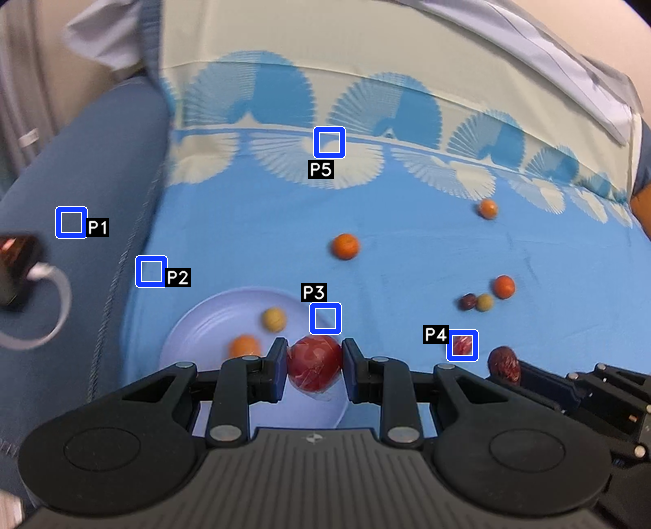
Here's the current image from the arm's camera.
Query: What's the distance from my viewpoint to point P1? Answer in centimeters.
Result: 24.0 centimeters, roughly.
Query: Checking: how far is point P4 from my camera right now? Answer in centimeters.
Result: The depth is 34.5 centimeters.
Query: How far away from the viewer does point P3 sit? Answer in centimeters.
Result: About 34.4 centimeters.
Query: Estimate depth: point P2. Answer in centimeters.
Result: It's about 36.6 centimeters away.
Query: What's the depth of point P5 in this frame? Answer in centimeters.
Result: Maybe 60.5 centimeters.
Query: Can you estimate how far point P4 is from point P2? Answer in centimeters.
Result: It comes to 41.9 centimeters.
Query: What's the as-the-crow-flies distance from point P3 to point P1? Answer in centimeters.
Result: 30.8 centimeters or so.
